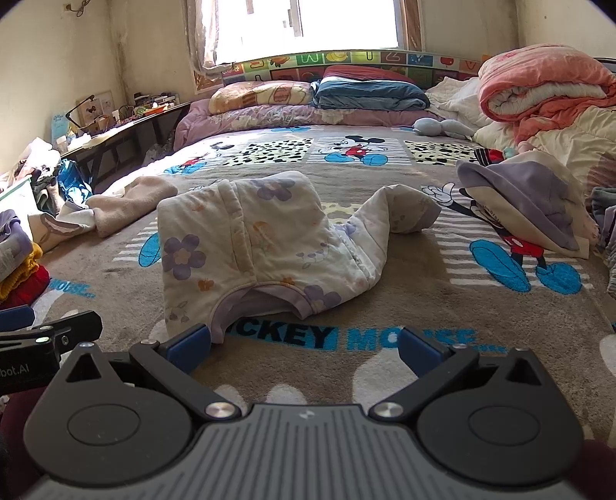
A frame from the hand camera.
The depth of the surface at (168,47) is 151.2cm.
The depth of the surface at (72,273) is 45.8cm.
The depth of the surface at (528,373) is 6.2cm.
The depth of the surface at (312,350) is 29.9cm.
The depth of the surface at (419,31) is 124.0cm.
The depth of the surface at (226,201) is 33.6cm.
